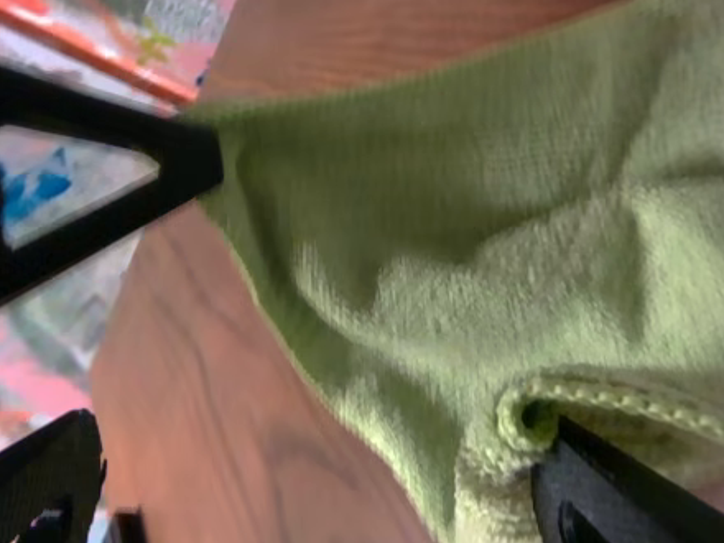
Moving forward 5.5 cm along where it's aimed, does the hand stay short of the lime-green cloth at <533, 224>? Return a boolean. True
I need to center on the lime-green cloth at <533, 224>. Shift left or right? right
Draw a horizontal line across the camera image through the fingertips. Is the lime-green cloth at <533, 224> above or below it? Above
